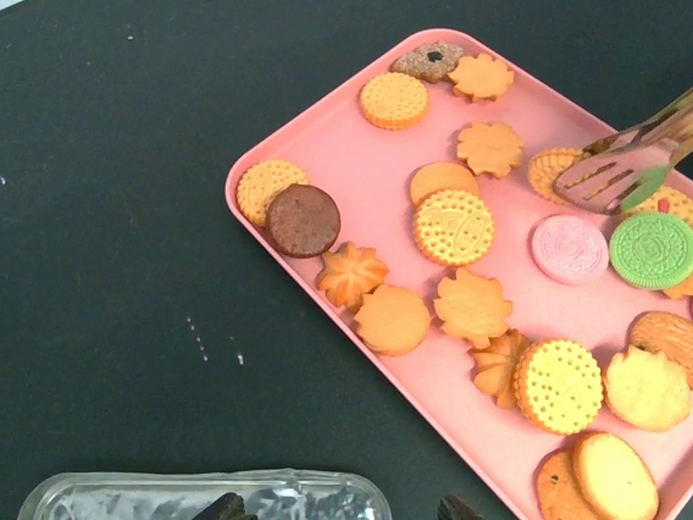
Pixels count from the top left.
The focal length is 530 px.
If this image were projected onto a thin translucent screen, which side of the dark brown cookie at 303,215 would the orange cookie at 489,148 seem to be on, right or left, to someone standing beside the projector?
right
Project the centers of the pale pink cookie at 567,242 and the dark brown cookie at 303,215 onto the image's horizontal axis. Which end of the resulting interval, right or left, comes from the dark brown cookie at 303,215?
left
